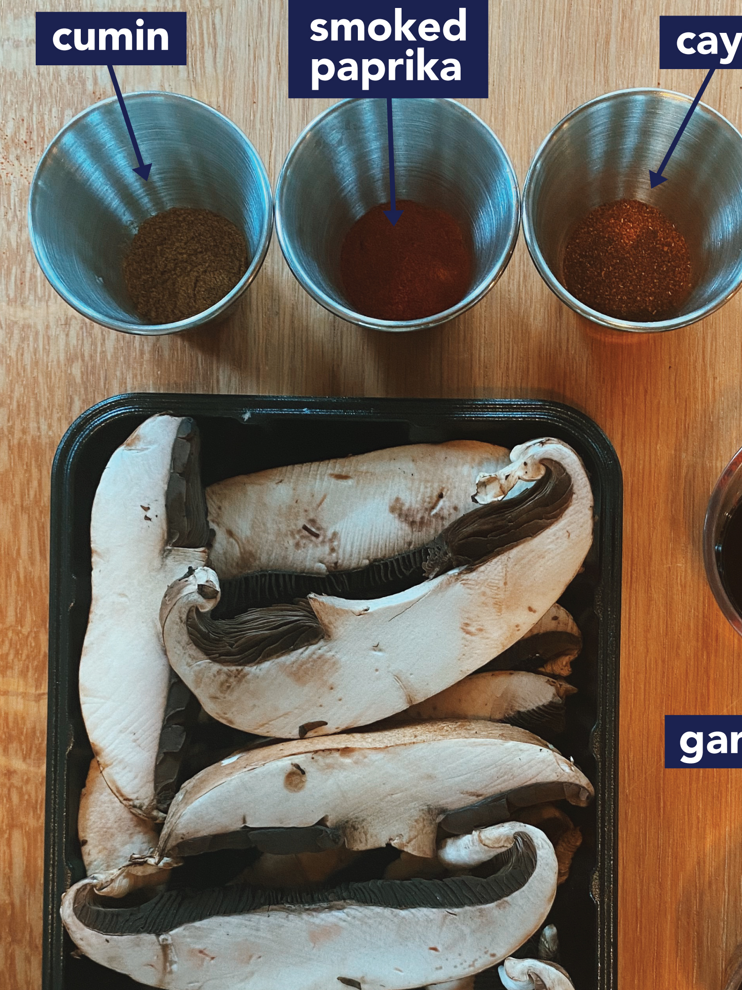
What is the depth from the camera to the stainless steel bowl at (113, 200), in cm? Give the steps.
Edges: (27, 212), (273, 212)
Real size across the view ≈ 6.6 cm
Size in the image = 273 - 27 = 246 px
Focal length ≈ 1450 px
Distance from the camera = focal length × real size / size in the image = 1450 × 6.6 / 246 = 38.9 cm
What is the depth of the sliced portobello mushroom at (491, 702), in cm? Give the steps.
Edges: (389, 717), (564, 728)
Real size across the view ≈ 4.9 cm
Size in the image = √((564 - 389)² + (728 - 717)²) = 175 px
Distance from the camera = focal length × real size / size in the image = 1450 × 4.9 / 175 = 40.6 cm
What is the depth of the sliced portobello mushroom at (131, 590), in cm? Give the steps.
Edges: (164, 415), (125, 806)
Real size across the view ≈ 10.7 cm
Size in the image = √((164 - 125)² + (806 - 415)²) = 393 px
Distance from the camera = focal length × real size / size in the image = 1450 × 10.7 / 393 = 39.5 cm
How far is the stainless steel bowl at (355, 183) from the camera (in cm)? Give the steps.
Edges: (275, 214), (519, 214)
Real size across the view ≈ 6.6 cm
Size in the image = 519 - 275 = 244 px
Distance from the camera = focal length × real size / size in the image = 1450 × 6.6 / 244 = 39.2 cm
